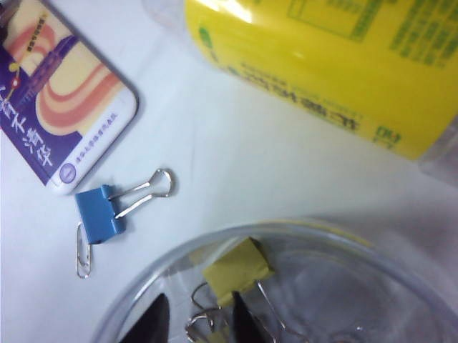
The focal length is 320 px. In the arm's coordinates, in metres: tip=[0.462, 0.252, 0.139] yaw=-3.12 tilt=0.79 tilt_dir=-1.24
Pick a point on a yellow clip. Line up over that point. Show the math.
Yellow clip: pixel (236, 270)
Spot straight below the gripper: (237, 281)
Gap right in the picture ≈ 0.000 m
Gap up in the picture ≈ 0.004 m
Picture right, in the arm's axes = (cos(yaw), sin(yaw)) = (cos(-3.12), sin(-3.12)) = (-1.000, -0.022)
Picture up, in the arm's axes = (-sin(yaw), cos(yaw)) = (0.022, -1.000)
Move = gap right * picture right + gap up * picture up = 0.000 * (-1.000, -0.022) + 0.004 * (0.022, -1.000) = (0.000, -0.004) m
New position = tip + move = (0.462, 0.252) + (0.000, -0.004) = (0.462, 0.248) m
Distance to move = sqrt(0.000^2 + (-0.004)^2) = 0.004 m
Already lined up (within 0.02 m)? 0.004 < 0.02, so yes
